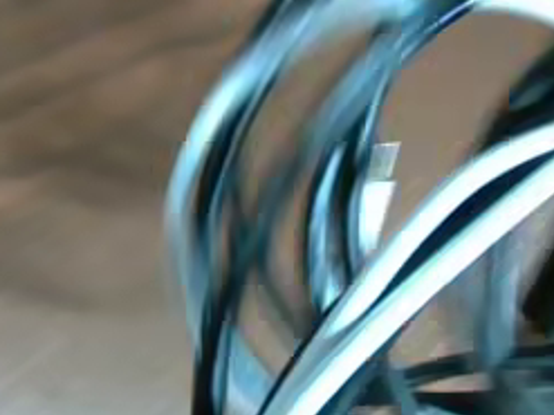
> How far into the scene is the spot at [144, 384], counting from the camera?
Close to 0.247 metres.
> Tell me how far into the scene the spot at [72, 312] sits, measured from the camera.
Approximately 0.238 metres.
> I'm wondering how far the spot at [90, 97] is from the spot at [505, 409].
Around 0.178 metres.
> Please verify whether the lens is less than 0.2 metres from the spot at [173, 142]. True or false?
False.
